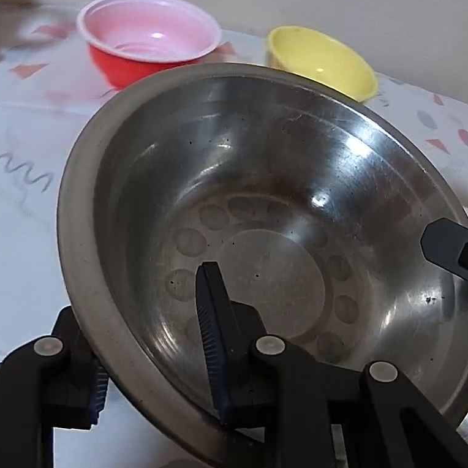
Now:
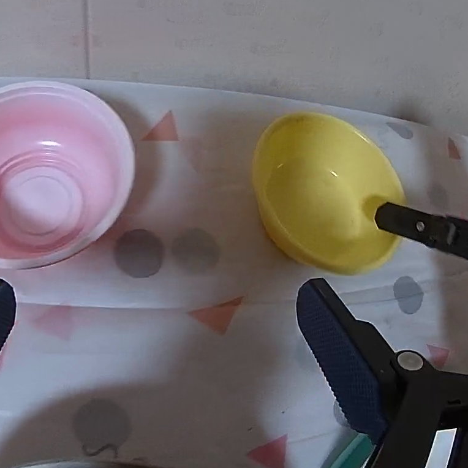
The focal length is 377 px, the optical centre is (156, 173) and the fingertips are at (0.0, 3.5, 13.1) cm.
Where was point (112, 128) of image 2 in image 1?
[205, 22]
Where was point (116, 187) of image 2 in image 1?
[204, 48]
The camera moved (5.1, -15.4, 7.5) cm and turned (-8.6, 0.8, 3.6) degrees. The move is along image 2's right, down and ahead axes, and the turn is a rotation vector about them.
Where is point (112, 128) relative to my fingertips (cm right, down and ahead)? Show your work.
Match in image 1: (205, 22)
Lens distortion: too large to triangulate
Depth ≈ 20.5 cm
Right of the camera = (x − centre x) × depth / focal length = (112 − 156) × 20.5 / 377 = -2.4 cm
Down from the camera = (y − centre y) × depth / focal length = (128 − 173) × 20.5 / 377 = -2.4 cm
From the fingertips = (right, down, depth) − fingertips = (-2.4, -2.4, 20.5) − (0.0, 3.5, 13.1) = (-2.4, -5.9, 7.4) cm
Between the fingers? no
